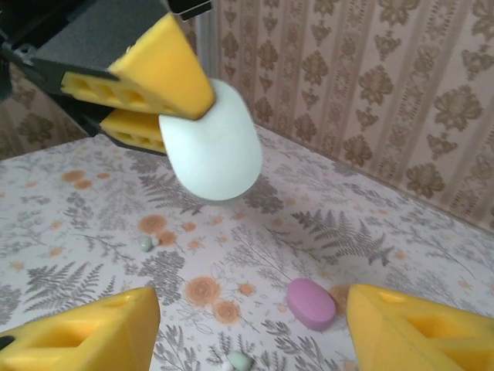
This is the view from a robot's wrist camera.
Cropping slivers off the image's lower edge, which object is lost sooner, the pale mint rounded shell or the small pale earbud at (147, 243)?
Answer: The small pale earbud.
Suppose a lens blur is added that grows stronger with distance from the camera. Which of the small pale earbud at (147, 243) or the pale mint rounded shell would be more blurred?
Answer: The small pale earbud.
